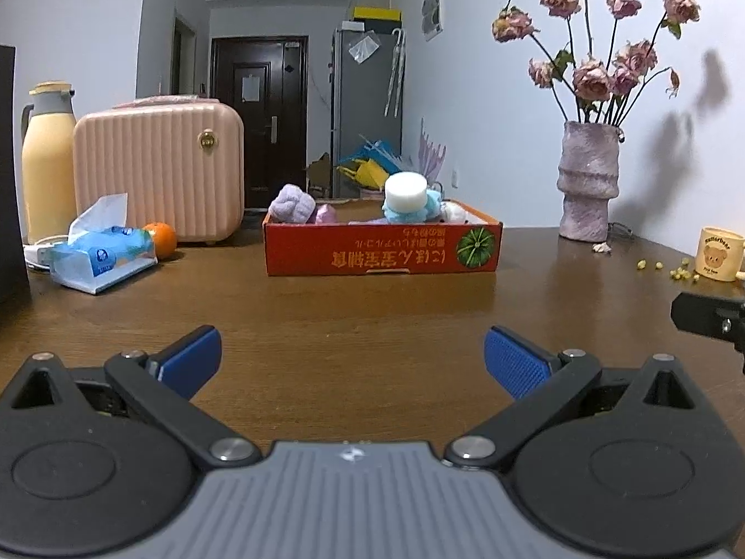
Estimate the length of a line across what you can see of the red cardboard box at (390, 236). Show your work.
Physical size ≈ 32.1 cm
Edges: (264, 238), (501, 235)
Apparent size = √((501 - 264)² + (238 - 235)²) = 237 px
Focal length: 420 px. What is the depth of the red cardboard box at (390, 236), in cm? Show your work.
Distance from the camera = focal length · physical size / apparent size = 420 · 32.1 / 237 = 56.9 cm
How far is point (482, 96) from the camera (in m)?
1.722
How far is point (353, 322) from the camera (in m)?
0.408
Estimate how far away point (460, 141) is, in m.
2.024
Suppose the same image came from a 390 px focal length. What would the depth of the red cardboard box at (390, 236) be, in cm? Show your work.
Distance from the camera = focal length · physical size / apparent size = 390 · 32.1 / 237 = 52.8 cm
